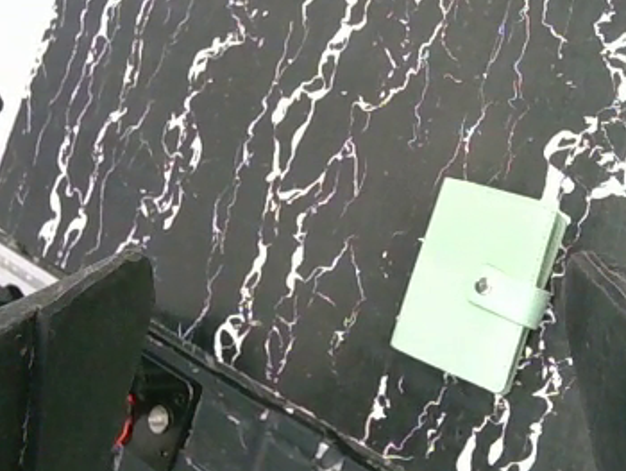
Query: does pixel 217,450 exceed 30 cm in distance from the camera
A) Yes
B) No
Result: A
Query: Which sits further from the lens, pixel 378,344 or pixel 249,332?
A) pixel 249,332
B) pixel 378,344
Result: A
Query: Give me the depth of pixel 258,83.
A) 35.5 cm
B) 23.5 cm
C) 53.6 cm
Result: C
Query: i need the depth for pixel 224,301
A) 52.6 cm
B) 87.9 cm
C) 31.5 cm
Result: A
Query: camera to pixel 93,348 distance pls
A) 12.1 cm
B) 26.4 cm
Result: A
